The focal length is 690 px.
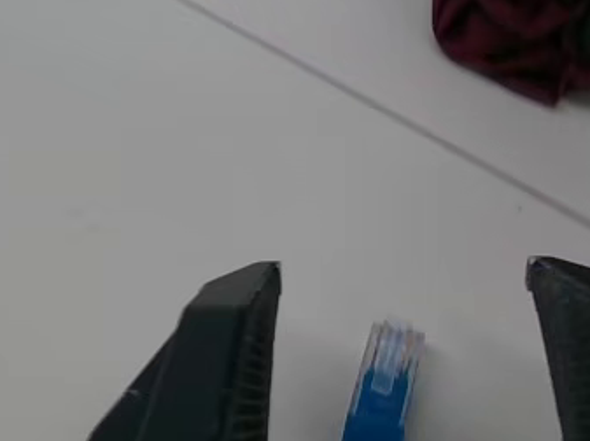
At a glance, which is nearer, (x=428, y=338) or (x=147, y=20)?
(x=428, y=338)

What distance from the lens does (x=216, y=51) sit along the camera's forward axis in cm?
20.3

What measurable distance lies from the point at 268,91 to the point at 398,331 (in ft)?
0.272

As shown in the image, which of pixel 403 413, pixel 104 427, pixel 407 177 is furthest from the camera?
pixel 407 177

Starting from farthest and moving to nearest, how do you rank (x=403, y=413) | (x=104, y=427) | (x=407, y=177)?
1. (x=407, y=177)
2. (x=403, y=413)
3. (x=104, y=427)

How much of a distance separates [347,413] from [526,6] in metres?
0.117

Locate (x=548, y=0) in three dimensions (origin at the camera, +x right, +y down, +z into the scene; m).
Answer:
(0.067, -0.058, 0.177)

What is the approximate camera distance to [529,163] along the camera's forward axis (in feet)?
0.618

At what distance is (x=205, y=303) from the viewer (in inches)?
3.19

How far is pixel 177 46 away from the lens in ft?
0.665

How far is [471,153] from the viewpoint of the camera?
0.619ft

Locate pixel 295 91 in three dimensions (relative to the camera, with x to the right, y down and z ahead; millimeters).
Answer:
(0, -36, 197)

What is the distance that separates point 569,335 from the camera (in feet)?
0.278

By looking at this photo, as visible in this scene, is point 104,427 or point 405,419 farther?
point 405,419

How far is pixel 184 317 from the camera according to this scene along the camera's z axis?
0.258ft

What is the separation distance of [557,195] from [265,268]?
112 millimetres

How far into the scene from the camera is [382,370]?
138mm

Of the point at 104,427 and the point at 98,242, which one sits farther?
the point at 98,242

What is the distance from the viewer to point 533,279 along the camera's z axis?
0.335 feet

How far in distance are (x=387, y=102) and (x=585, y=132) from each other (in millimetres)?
59

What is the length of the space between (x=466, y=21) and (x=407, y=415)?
0.121 metres

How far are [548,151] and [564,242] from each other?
31 mm

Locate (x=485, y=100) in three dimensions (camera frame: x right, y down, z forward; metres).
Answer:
(0.056, -0.035, 0.201)
